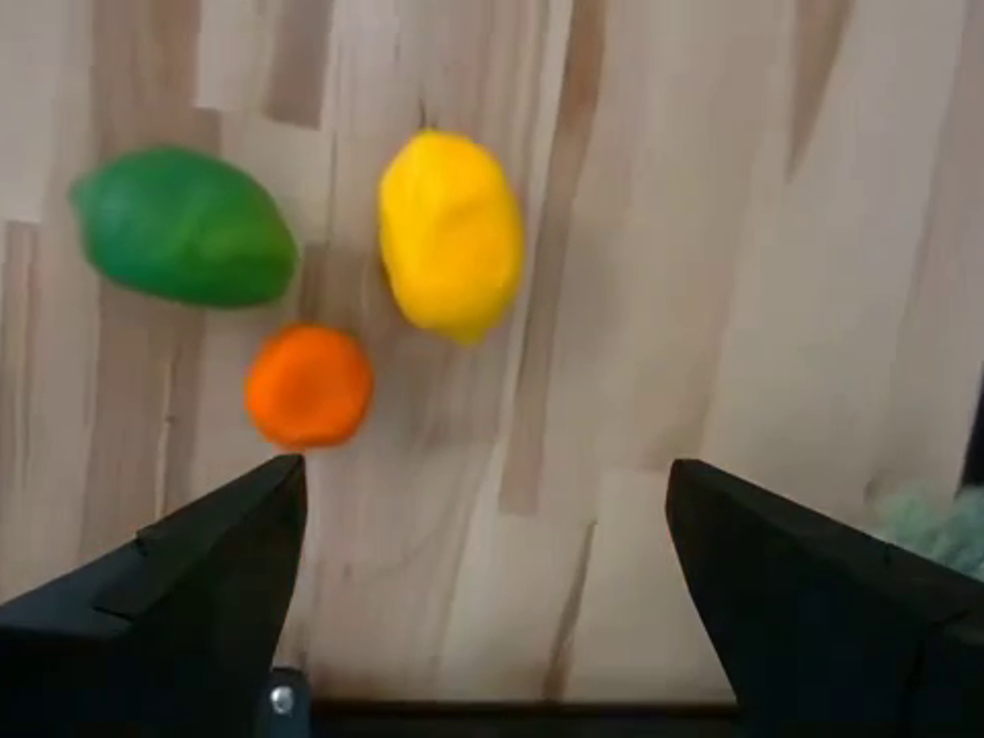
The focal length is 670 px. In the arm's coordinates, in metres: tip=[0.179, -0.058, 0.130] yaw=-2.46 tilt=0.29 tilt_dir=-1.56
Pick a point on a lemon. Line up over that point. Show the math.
Lemon: at (452, 224)
Where the gripper would land: (397, 379)
Error right in the image: about 0.013 m
Error up in the image: about 0.054 m
Image right, in the arm's axes = (cos(yaw), sin(yaw)) = (cos(-2.46), sin(-2.46)) = (-0.777, -0.630)
Image up, in the arm's axes = (-sin(yaw), cos(yaw)) = (0.630, -0.777)
Move = error right * image right + error up * image up = 0.013 * (-0.777, -0.630) + 0.054 * (0.630, -0.777) = (0.024, -0.050) m
Target = tip + move = (0.179, -0.058) + (0.024, -0.050) = (0.203, -0.108) m
Distance to move = sqrt(0.024^2 + (-0.050)^2) = 0.055 m
Lined up before the move (within 0.02 m)? 0.055 >= 0.02, so no
